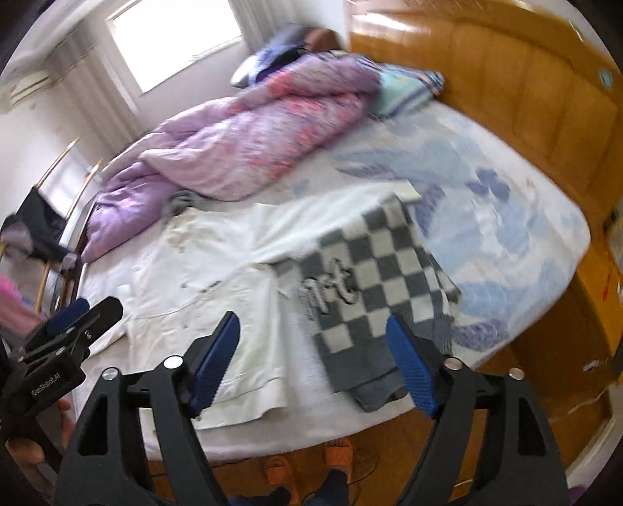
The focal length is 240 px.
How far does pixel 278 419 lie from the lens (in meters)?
0.381

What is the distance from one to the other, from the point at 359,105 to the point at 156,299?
103.1 cm

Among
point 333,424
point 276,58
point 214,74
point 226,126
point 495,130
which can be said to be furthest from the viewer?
point 214,74

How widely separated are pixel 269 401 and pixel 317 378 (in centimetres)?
10.3

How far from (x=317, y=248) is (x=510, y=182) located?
615 millimetres

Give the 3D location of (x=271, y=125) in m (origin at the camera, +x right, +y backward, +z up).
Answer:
(-0.163, -0.791, 0.466)

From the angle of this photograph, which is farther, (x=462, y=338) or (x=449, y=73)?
(x=449, y=73)

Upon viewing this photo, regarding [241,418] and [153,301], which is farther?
[153,301]

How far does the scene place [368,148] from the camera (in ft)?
2.522

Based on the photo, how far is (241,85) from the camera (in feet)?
6.160

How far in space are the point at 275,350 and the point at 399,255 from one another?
31.5 centimetres

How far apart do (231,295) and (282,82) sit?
2.758ft

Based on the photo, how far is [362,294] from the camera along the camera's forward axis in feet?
1.471

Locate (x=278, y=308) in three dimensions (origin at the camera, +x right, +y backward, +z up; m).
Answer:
(-0.082, -0.514, -0.125)

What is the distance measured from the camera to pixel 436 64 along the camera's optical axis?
740 millimetres

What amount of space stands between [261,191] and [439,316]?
0.650 meters

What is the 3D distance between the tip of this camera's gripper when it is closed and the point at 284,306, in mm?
402

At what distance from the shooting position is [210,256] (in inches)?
25.26

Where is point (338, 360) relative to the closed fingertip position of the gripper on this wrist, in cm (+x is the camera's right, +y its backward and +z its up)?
(3.8, -26.3, -15.5)

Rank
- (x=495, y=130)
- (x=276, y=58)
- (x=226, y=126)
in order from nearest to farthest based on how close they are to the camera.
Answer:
(x=495, y=130), (x=226, y=126), (x=276, y=58)

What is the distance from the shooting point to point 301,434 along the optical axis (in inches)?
14.15

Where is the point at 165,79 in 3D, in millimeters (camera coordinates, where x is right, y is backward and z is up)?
(-1842, -1944, 2102)

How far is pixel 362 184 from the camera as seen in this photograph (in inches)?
26.76

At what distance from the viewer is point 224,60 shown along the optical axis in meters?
2.074

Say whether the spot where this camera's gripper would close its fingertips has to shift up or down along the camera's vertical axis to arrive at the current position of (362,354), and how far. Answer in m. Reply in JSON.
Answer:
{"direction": "down", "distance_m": 0.145}

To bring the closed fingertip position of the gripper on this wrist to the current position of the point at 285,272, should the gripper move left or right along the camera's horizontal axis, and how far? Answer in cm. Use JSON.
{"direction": "left", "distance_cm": 7.3}
